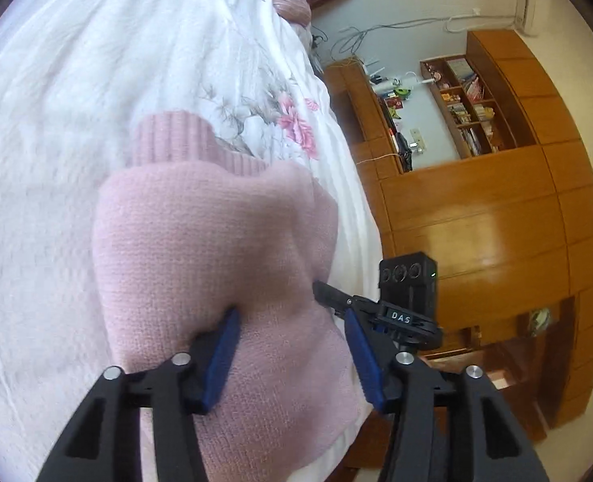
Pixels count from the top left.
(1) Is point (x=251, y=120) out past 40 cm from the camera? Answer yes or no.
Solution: no
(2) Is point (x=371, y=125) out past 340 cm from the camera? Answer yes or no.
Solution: no
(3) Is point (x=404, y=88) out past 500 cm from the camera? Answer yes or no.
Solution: no
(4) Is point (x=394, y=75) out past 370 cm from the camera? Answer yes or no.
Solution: no
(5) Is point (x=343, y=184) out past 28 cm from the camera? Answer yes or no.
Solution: yes
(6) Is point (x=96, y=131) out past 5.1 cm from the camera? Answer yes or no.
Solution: yes
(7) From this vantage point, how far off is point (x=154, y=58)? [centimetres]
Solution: 14 cm
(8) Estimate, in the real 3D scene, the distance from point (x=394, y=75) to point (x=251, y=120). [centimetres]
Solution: 256 cm
